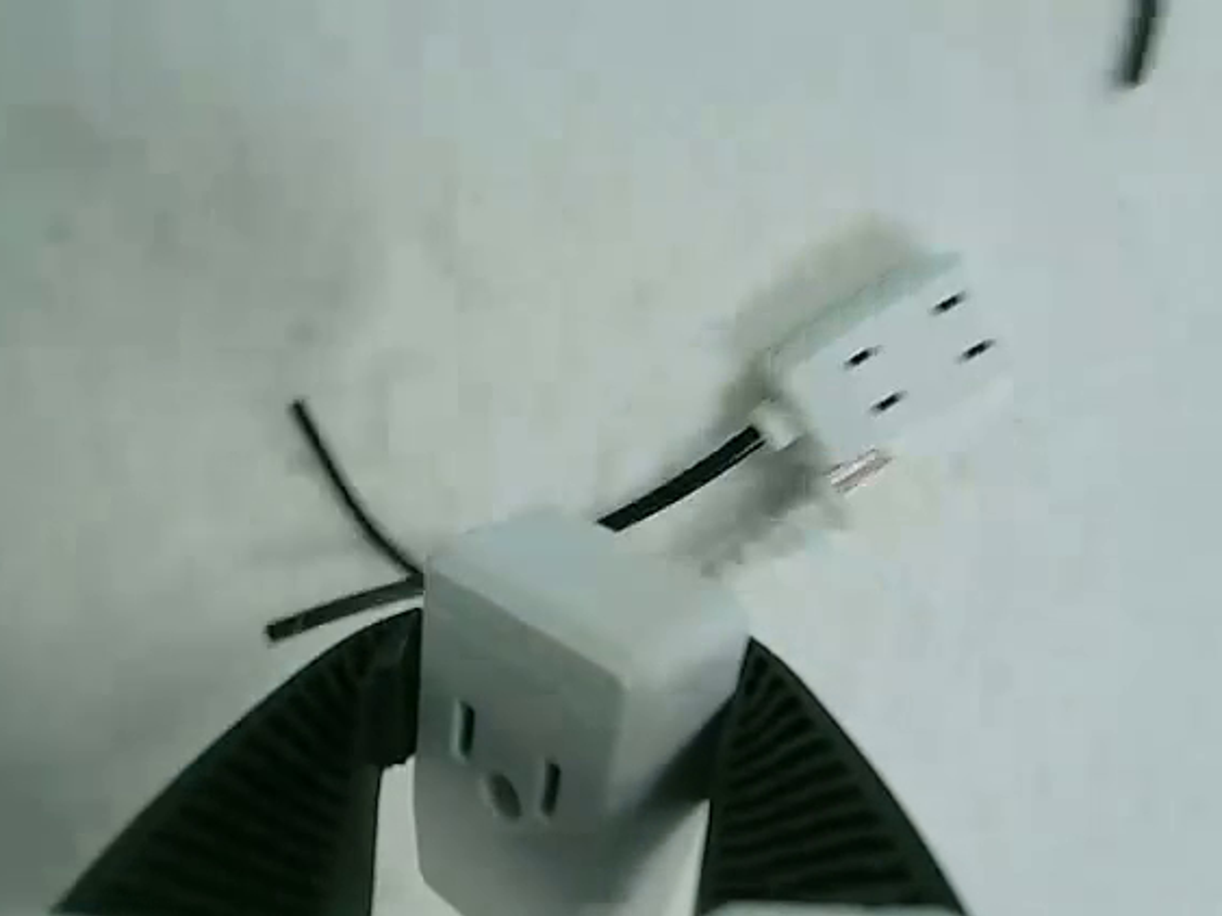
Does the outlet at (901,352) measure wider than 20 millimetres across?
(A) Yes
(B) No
A

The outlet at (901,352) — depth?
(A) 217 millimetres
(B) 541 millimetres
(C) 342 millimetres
A

